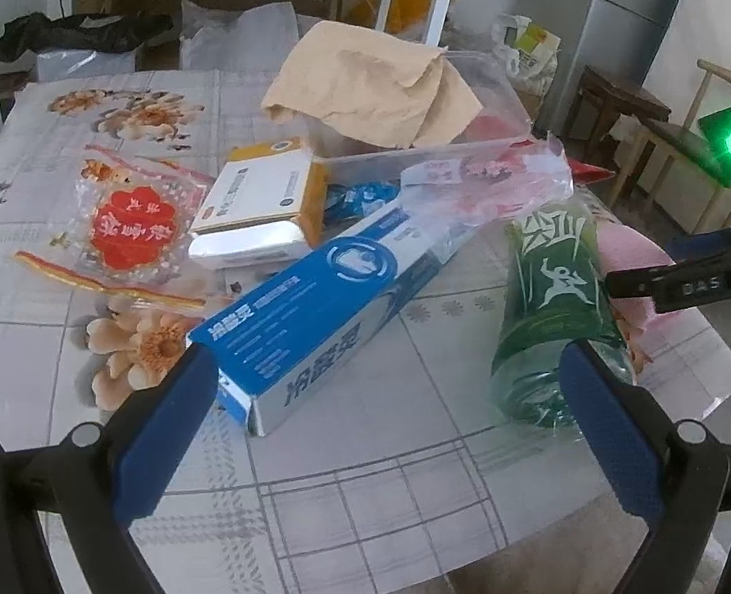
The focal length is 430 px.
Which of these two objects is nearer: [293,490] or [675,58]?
[293,490]

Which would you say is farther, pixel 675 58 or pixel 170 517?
pixel 675 58

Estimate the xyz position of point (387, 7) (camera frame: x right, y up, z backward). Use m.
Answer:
(0.060, 0.917, -1.137)

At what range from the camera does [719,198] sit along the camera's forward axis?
88.2cm

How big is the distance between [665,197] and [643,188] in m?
0.121

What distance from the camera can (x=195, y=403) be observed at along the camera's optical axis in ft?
0.319

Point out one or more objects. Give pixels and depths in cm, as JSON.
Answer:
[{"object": "desk", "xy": [388, 489], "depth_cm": 17.6}]

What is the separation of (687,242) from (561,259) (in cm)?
16.8

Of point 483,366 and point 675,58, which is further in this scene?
point 675,58

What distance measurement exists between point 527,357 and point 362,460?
0.281 ft

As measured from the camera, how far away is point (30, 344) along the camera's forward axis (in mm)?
181

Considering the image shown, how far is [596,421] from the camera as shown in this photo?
8.7 cm

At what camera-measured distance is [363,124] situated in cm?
27.5

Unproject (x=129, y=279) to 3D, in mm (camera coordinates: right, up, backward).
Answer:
(-144, 6, -233)

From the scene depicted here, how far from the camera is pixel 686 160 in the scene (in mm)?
955

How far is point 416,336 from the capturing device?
24.3 centimetres

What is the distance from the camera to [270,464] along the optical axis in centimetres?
17.5

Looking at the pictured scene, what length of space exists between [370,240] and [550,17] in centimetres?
202.2
